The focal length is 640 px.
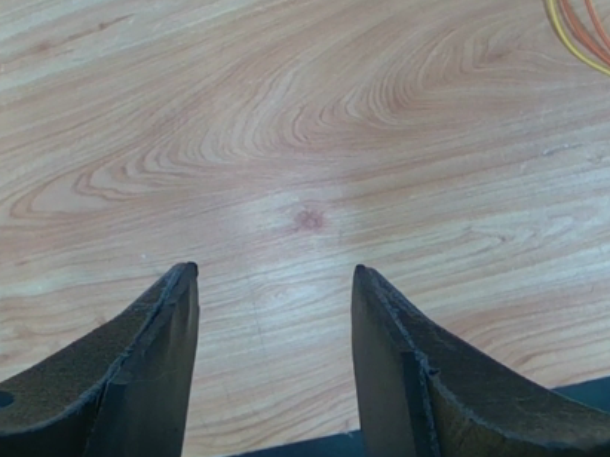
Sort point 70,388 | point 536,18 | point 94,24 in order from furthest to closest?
1. point 94,24
2. point 536,18
3. point 70,388

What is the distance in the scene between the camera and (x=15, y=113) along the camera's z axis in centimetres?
36.1

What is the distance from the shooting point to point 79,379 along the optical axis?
0.267ft

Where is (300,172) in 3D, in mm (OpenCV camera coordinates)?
(-3, -30, 344)

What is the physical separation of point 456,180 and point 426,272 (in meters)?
0.050

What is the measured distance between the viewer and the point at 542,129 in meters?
0.326

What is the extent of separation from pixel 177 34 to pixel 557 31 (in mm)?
198

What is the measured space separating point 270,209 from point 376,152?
0.064m

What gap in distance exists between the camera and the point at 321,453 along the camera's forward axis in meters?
0.366

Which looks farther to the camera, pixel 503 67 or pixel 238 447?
pixel 238 447

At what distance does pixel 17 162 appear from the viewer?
0.364m

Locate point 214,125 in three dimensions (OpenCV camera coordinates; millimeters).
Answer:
(-50, -57, 347)

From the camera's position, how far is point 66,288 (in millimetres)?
366

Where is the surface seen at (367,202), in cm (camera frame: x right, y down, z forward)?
(3.3, -1.4, 34.1)

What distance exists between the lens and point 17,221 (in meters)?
0.367

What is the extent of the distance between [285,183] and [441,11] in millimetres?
120

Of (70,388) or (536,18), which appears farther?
(536,18)

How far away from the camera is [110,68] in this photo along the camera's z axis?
352 millimetres

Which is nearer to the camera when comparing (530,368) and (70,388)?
(70,388)

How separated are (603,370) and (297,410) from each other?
15.9cm

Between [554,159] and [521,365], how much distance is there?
0.107 m

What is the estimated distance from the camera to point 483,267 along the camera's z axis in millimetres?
336

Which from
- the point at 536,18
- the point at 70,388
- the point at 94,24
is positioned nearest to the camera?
the point at 70,388
